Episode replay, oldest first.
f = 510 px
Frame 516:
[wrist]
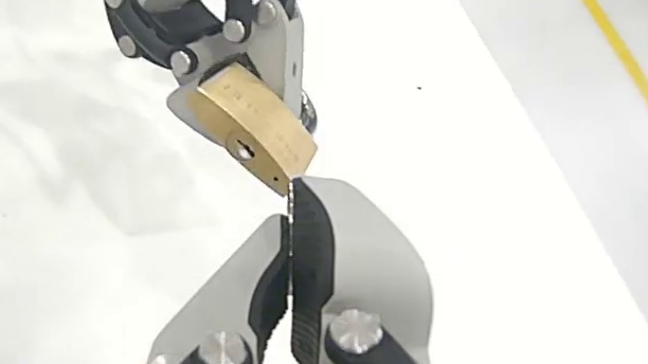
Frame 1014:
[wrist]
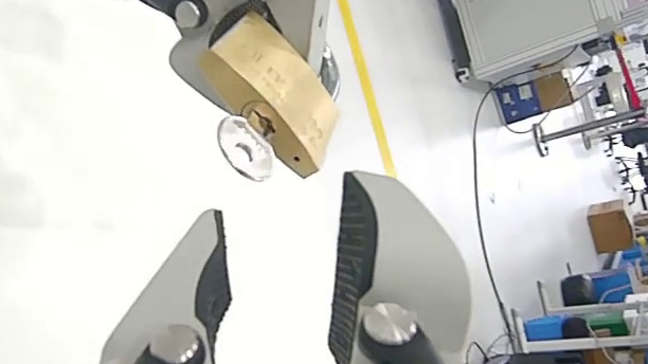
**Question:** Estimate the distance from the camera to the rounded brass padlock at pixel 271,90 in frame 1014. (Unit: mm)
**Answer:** 143 millimetres

